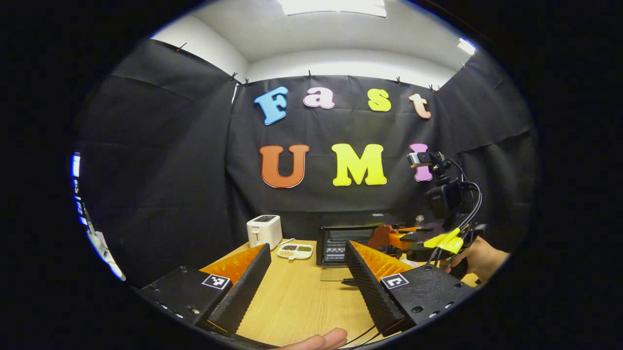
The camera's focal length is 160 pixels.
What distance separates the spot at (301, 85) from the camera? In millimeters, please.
973mm
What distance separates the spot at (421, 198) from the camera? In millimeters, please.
794mm
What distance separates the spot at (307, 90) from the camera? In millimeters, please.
966mm
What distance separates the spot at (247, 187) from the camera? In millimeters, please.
886mm
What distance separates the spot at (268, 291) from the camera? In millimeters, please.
320mm
